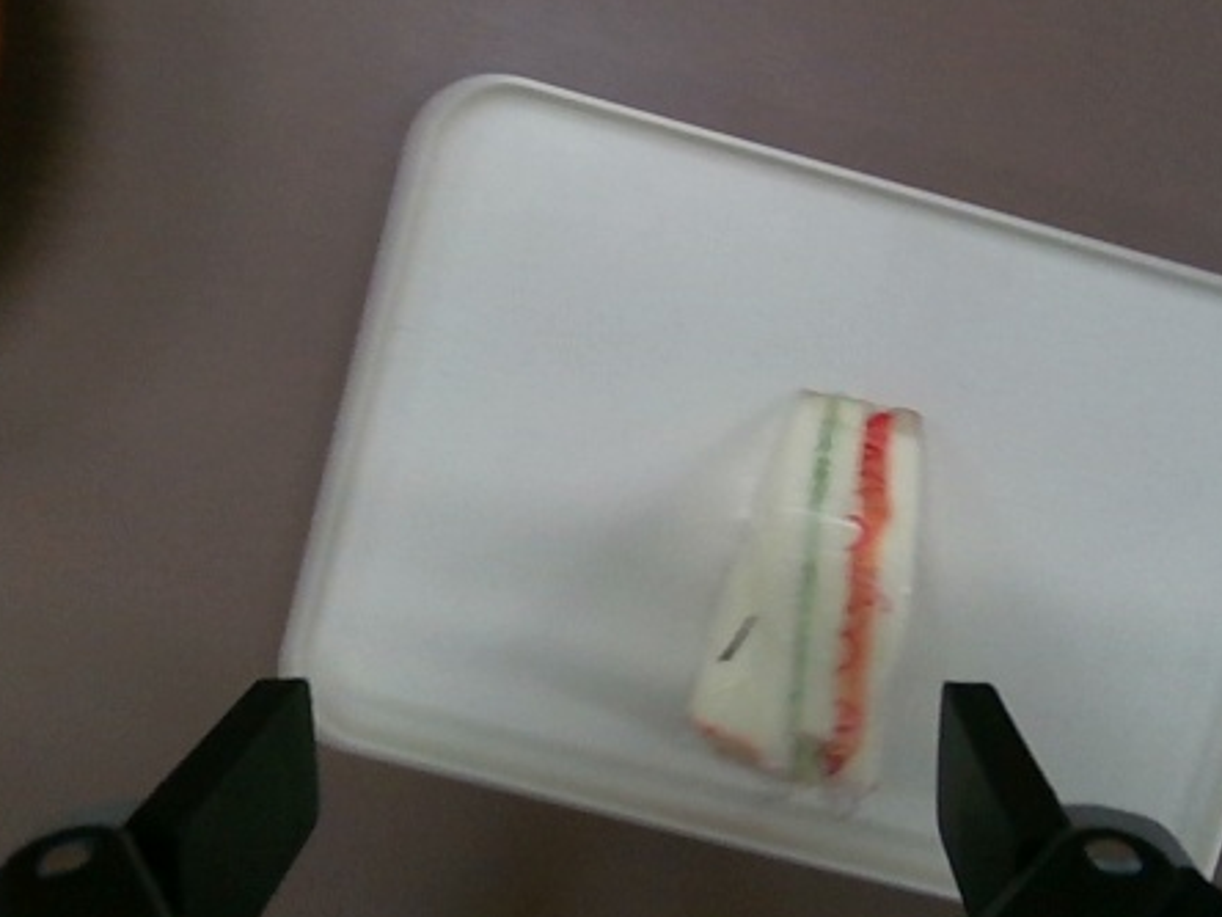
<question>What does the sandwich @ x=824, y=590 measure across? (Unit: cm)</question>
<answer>6.8 cm</answer>
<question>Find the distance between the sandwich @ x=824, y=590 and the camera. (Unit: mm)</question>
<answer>376 mm</answer>
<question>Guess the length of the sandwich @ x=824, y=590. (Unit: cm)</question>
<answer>14.1 cm</answer>
